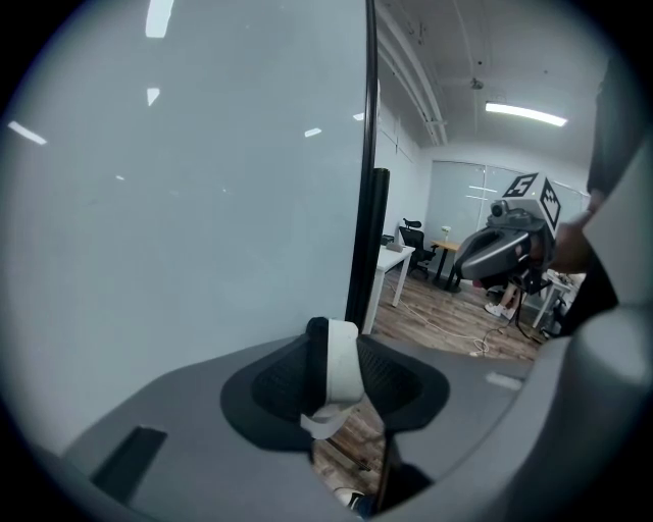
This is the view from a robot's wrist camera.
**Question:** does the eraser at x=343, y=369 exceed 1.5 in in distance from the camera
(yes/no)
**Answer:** Yes.

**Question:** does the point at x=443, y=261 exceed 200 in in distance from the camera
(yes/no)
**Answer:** No.

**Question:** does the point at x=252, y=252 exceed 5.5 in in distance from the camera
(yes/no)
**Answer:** No.

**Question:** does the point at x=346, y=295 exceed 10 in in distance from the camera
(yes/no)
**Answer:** No.

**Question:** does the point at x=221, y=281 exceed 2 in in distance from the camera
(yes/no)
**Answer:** Yes.

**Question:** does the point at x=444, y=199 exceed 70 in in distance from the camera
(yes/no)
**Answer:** Yes.

